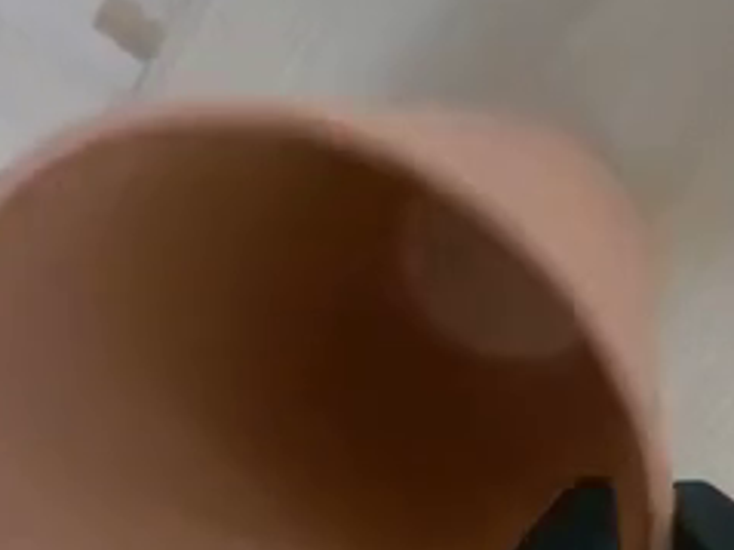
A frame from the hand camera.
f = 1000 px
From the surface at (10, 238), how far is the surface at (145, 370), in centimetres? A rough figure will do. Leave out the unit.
4
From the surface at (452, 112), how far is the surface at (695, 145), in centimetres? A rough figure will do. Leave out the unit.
5
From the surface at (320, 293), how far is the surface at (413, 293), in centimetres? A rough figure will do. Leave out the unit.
3
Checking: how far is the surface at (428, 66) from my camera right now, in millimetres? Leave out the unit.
221
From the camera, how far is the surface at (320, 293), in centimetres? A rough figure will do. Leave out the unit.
19
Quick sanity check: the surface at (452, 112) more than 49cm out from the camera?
No
